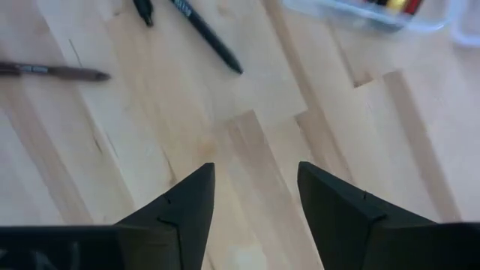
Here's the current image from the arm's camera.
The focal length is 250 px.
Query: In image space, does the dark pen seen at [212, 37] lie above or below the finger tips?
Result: The dark pen seen at [212, 37] appears above the finger tips in the image.
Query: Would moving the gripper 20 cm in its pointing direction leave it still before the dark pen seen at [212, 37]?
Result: no
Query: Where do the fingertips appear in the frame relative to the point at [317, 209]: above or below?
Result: In the frame, the fingertips are above the point at [317, 209].
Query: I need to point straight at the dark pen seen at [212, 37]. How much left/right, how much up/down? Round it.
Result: Move 3 cm to the left and 6 cm up to align with the dark pen seen at [212, 37].
